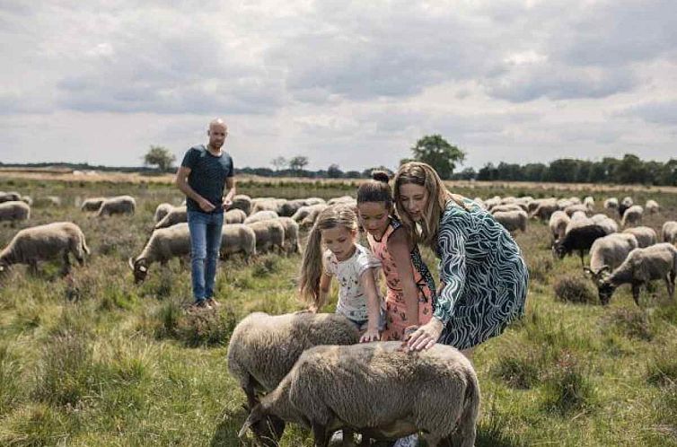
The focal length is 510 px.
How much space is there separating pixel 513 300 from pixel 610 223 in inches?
537

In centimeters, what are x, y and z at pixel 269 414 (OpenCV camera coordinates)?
(-47, 130, 348)

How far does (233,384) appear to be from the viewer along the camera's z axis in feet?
15.9

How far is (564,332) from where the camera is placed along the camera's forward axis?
6137mm

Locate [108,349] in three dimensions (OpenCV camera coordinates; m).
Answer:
(-2.28, 1.25, 5.05)

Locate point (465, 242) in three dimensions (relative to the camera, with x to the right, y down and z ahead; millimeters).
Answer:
(917, 139, 3691)

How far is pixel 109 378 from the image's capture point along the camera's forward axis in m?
4.68

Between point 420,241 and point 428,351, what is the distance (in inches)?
34.9

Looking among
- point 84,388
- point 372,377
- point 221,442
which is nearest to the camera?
point 372,377

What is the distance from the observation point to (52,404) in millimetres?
4297

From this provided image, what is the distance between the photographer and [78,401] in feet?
14.1

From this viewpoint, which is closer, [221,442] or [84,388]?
[221,442]

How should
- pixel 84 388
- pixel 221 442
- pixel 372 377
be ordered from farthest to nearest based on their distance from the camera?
pixel 84 388, pixel 221 442, pixel 372 377

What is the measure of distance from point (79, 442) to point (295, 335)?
1735 mm

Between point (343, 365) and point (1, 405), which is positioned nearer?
point (343, 365)

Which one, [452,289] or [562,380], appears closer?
[452,289]

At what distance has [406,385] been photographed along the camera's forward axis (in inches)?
121

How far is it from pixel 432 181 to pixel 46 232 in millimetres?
10144

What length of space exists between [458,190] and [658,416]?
4869 centimetres

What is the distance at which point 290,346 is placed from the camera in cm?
387

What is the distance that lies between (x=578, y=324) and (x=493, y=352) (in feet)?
6.52

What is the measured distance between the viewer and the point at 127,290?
8398 mm

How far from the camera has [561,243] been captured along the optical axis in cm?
1458
